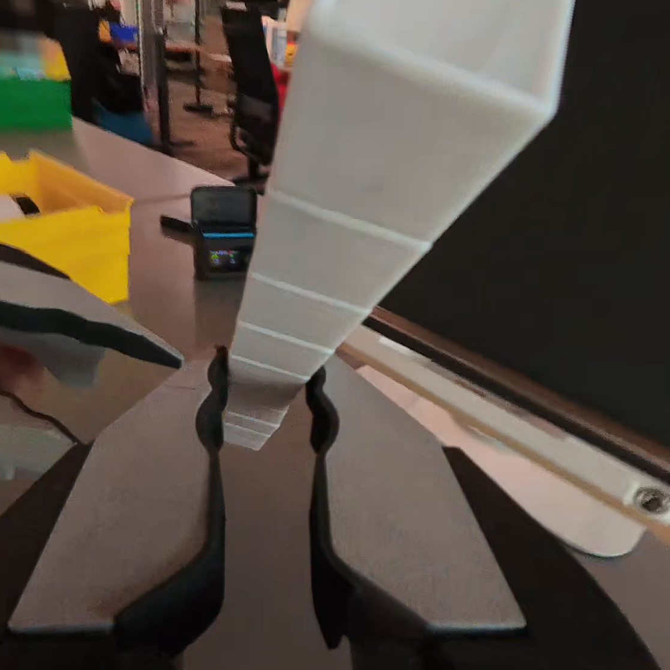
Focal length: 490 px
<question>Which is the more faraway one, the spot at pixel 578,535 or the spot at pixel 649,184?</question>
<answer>the spot at pixel 578,535</answer>
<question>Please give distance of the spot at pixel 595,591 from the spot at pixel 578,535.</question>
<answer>0.284 m</answer>
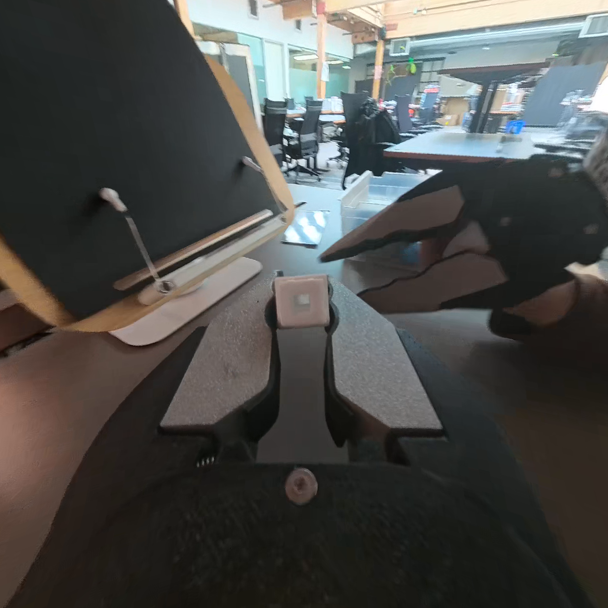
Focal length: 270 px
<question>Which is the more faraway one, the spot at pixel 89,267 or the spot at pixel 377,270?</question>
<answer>the spot at pixel 377,270</answer>
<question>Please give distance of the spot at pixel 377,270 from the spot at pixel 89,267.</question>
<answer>0.363 m</answer>
